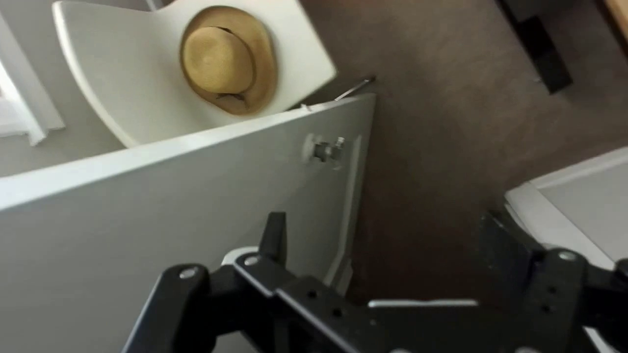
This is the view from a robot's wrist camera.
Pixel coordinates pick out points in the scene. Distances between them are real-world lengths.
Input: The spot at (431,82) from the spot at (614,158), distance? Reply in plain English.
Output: roughly 2.3 feet
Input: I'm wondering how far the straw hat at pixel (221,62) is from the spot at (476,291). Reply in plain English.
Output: ~4.7 feet
